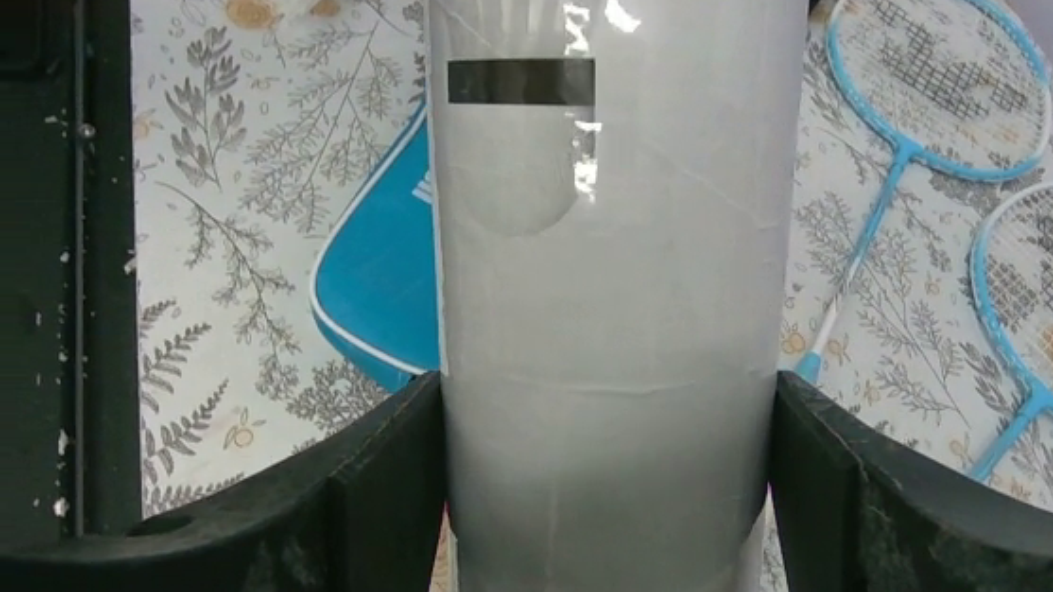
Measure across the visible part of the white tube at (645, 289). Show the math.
True span: about 5.3 cm
Edges: (443, 289), (781, 289)
Span in pixels = 781 - 443 = 338 px
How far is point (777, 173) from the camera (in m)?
0.11
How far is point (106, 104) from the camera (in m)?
0.37
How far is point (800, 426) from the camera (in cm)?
11.8
